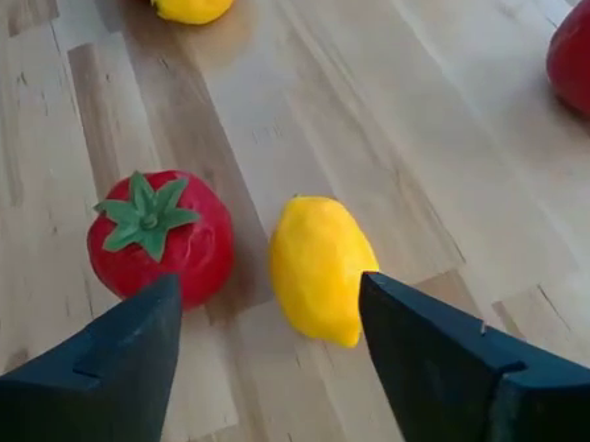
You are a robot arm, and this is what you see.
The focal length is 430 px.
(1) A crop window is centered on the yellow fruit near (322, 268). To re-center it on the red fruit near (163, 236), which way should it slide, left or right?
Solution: left
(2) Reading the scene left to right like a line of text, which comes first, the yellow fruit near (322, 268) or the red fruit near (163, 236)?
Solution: the red fruit
